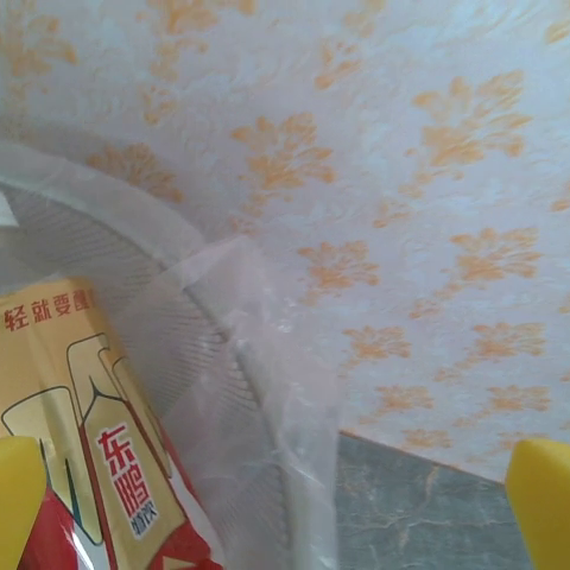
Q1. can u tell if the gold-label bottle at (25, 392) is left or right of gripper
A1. left

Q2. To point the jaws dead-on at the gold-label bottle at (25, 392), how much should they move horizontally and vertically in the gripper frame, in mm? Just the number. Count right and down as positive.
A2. (-82, 26)

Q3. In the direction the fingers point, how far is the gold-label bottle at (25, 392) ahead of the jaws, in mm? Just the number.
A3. 51

